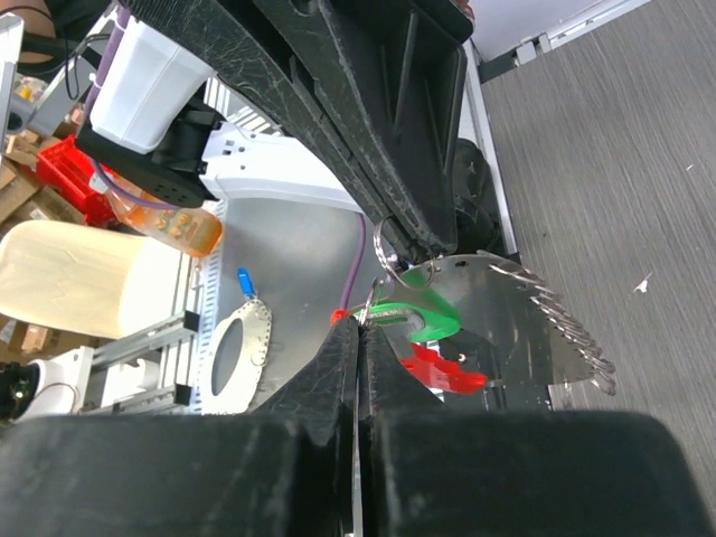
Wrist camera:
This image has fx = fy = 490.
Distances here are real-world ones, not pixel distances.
pixel (x=139, y=386) → pixel (x=2, y=102) length - 0.491 m
depth of pixel (x=22, y=244) - 1.519 m
real distance pixel (x=198, y=179) to pixel (x=318, y=278) - 0.230 m
pixel (x=544, y=200)–pixel (x=22, y=244) distance - 1.601 m
